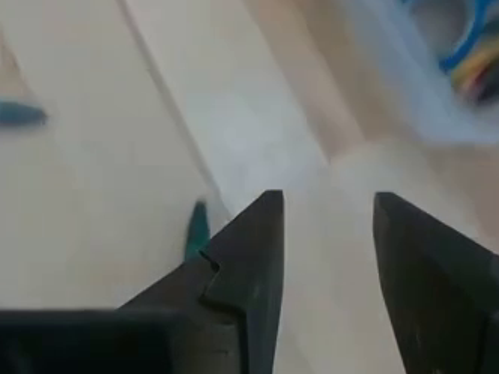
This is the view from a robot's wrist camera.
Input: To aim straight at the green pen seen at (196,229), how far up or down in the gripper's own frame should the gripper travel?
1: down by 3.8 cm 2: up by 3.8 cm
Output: 1
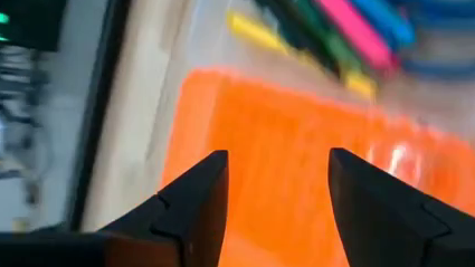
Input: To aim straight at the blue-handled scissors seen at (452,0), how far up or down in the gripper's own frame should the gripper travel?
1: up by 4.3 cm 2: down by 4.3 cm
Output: 1
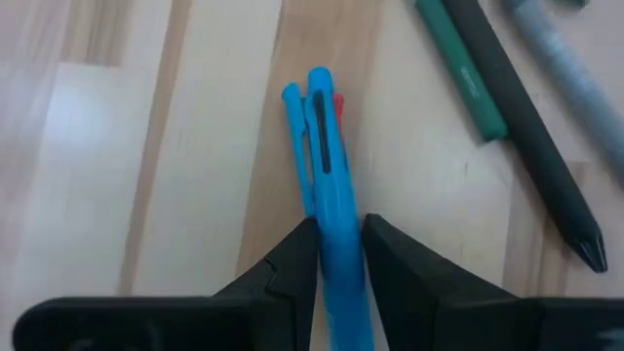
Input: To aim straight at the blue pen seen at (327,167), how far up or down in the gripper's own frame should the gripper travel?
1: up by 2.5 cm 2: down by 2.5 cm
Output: 1
